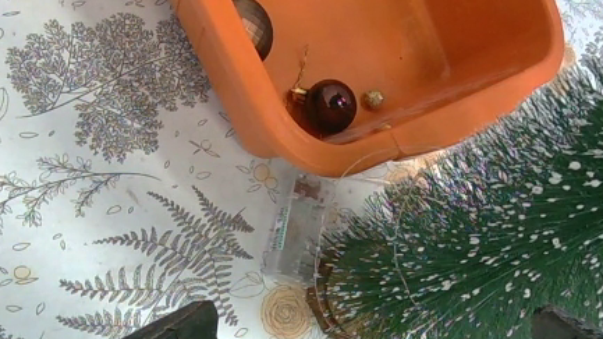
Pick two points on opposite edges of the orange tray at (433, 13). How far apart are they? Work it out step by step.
Real size ≈ 27.2 cm
Edges: (190, 40), (561, 40)
Size in pixels = 561 - 190 = 371 px
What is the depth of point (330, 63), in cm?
41.5
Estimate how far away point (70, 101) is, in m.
0.314
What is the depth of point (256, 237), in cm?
37.1
